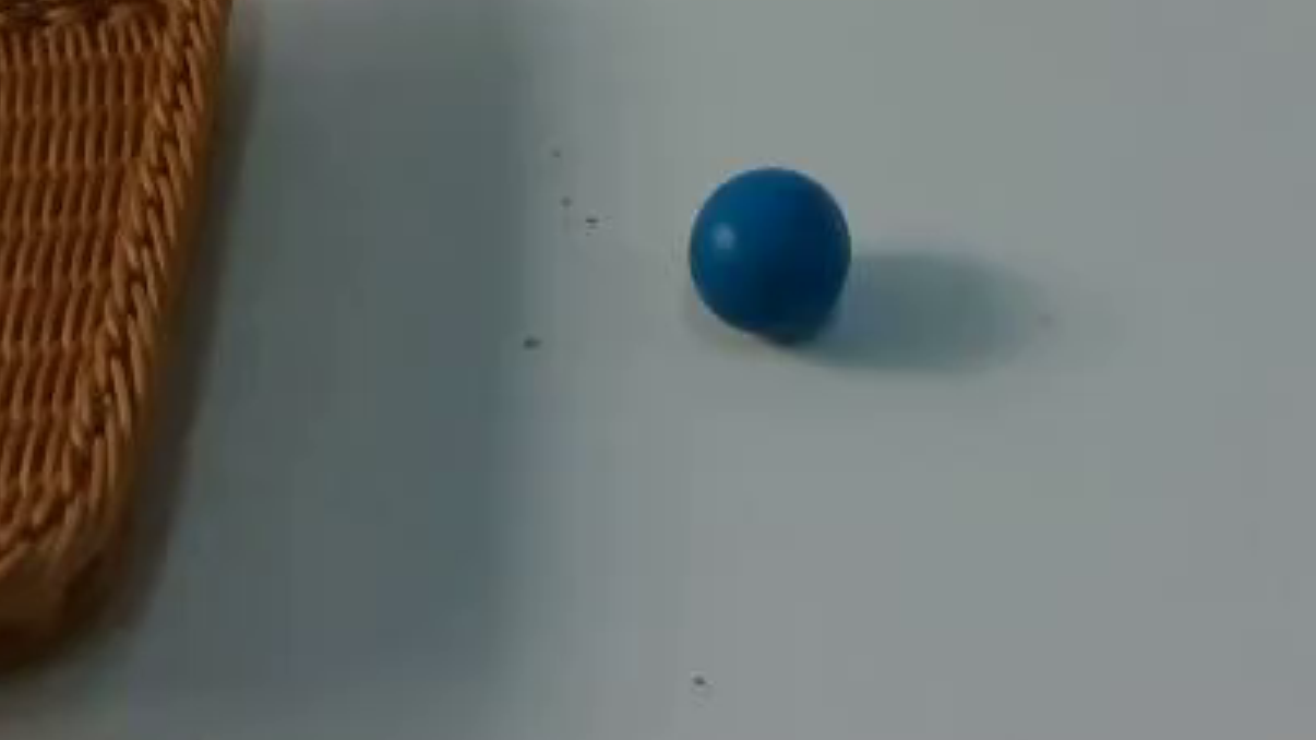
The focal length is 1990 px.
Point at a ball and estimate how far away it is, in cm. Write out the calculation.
Location: (770, 250)
Edges: (743, 333), (796, 172)
Size in pixels = sqrt((796 - 743)^2 + (333 - 172)^2) = 169 px
Actual size: about 4.4 cm
Depth = focal length * actual size / size in pixels = 1990 * 4.4 / 169 = 51.8 cm
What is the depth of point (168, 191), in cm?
52.1
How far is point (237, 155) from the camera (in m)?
0.607
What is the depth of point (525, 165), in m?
0.591
